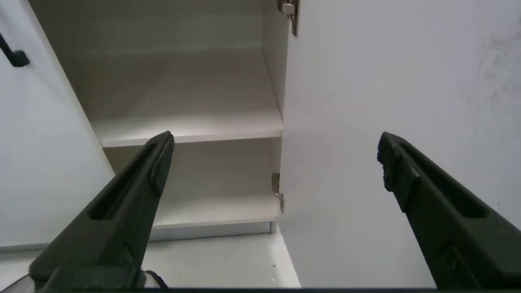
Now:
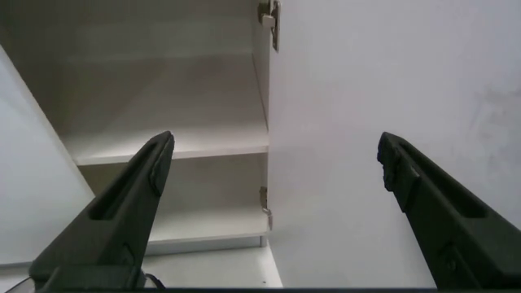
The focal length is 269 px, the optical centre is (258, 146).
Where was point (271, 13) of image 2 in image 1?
[291, 1]
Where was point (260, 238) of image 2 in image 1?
[271, 223]
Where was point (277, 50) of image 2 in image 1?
[296, 36]
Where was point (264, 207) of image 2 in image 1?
[276, 191]
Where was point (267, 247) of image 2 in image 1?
[277, 234]
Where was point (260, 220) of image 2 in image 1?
[272, 206]
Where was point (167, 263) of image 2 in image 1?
[179, 248]
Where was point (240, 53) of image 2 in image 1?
[251, 47]
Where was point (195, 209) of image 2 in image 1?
[208, 196]
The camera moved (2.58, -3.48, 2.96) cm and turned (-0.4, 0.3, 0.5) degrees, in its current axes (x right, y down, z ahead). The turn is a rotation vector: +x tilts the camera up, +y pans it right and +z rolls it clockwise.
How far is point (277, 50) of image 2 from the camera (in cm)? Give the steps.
In image 1: (296, 36)
Lens distortion: small
With the camera's turn undone = (296, 36) rotated by (0.4, -0.3, -0.5) degrees = (294, 34)
Parallax in x = 294 - 277 = 17 px
Pixels from centre = 294 - 258 = 36 px
Depth = (focal length × move right - pixels from centre × move ahead) / parallax = (269 × 2.58 - 36 × 2.96) / 17 = (694.02 - 106.56) / 17 = 587.46 / 17 = 34.6 cm
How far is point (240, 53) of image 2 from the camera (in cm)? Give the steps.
In image 1: (251, 47)
Lens distortion: small
With the camera's turn undone = (251, 47) rotated by (0.4, -0.3, -0.5) degrees = (249, 45)
Parallax in x = 249 - 240 = 9 px, too small to triangulate
Depth by eye ≈ 78.5 cm
